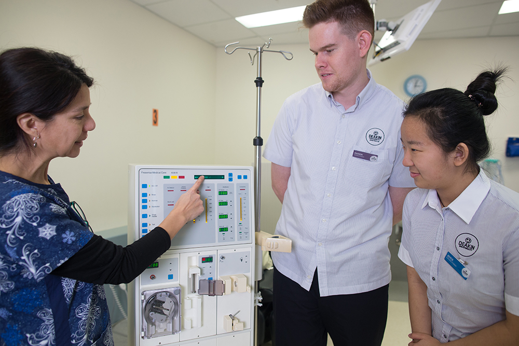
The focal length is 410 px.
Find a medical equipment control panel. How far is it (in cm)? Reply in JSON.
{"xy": [214, 201], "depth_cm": 161.4}
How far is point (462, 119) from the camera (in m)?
1.234
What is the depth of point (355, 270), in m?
1.529
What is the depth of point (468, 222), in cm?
123.6
